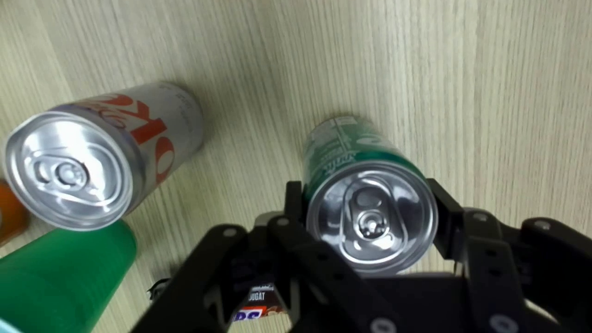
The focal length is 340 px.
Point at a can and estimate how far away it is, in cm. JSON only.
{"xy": [95, 151], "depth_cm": 13.9}
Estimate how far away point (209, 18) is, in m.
0.221
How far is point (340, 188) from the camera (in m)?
0.138
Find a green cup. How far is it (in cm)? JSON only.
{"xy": [62, 273], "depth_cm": 19.3}
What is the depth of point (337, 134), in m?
0.177
